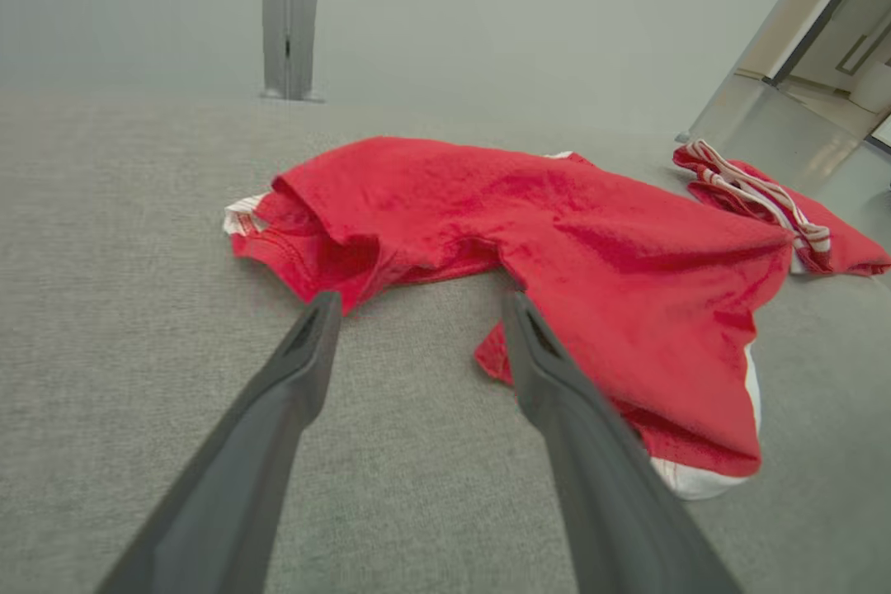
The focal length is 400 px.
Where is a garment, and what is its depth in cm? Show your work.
Position in the image: (649, 271)
Edges: (261, 195), (752, 369)
Size in pixels = √((752 - 261)² + (369 - 195)²) = 521 px
Real size ≈ 31.4 cm
Distance from the camera = focal length × real size / size in pixels = 400 × 31.4 / 521 = 24.1 cm
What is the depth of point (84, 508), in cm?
13.2
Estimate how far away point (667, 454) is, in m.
0.182
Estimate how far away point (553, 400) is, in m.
0.079
